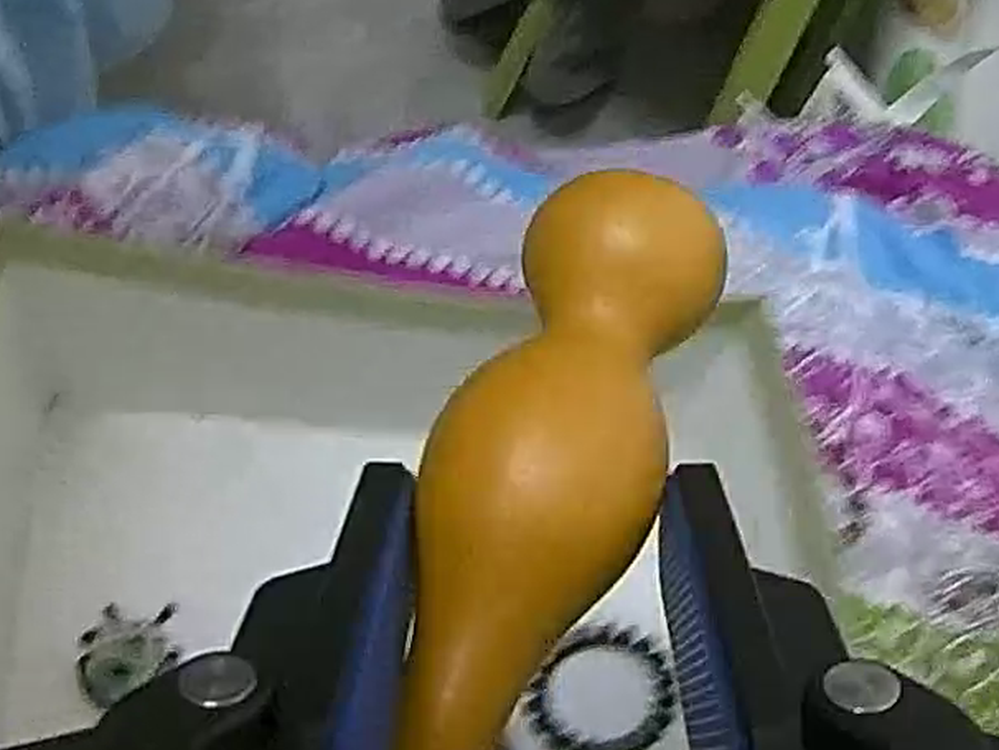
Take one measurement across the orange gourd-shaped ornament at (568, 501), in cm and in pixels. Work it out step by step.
Real span ≈ 2.7 cm
Edge pixels: (423, 459), (649, 525)
Apparent span = √((649 - 423)² + (525 - 459)²) = 235 px
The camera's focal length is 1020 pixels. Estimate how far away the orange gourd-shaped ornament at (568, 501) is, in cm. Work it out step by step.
Depth = focal length · real span / apparent span = 1020 · 2.7 / 235 = 11.7 cm
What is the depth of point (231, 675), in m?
0.076
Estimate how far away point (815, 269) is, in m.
0.468
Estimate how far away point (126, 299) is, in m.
0.286
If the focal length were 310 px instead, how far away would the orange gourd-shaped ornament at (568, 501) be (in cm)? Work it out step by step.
Depth = focal length · real span / apparent span = 310 · 2.7 / 235 = 3.6 cm
